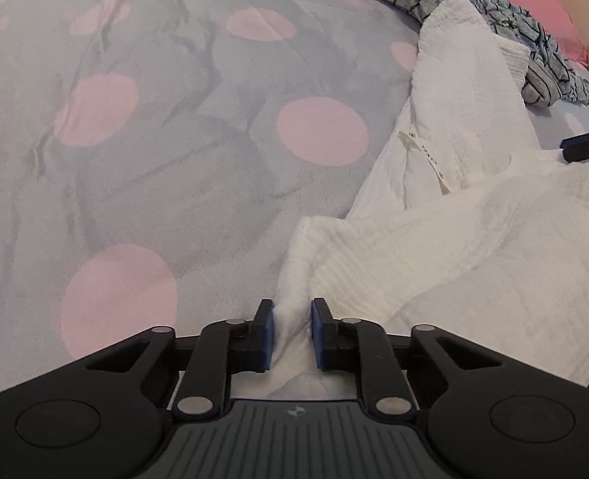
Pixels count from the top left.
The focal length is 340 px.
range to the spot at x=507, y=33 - 386 mm.
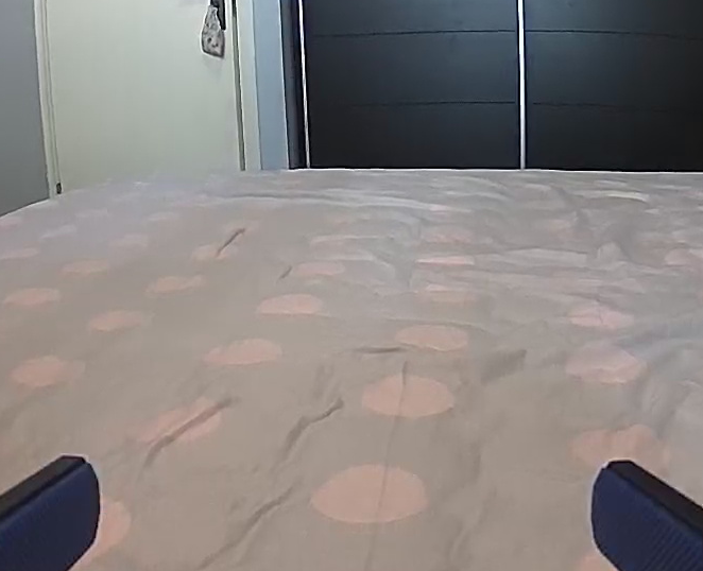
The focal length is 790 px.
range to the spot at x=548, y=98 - 2548 mm.
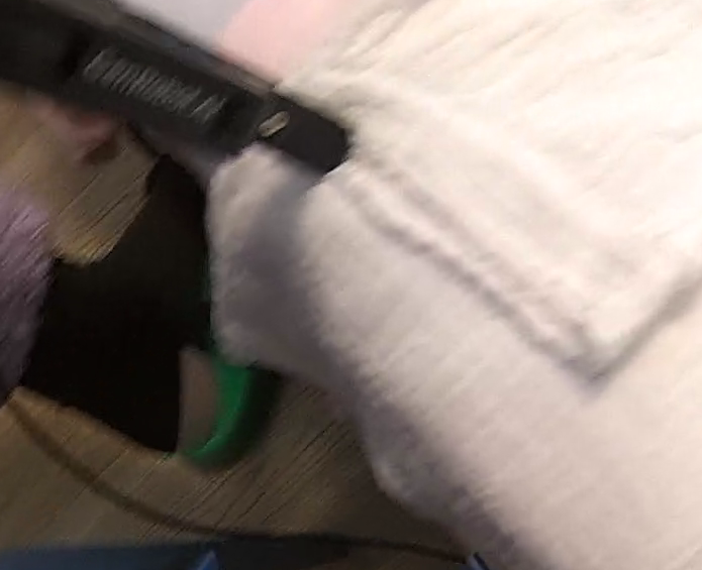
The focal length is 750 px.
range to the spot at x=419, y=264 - 214 mm.
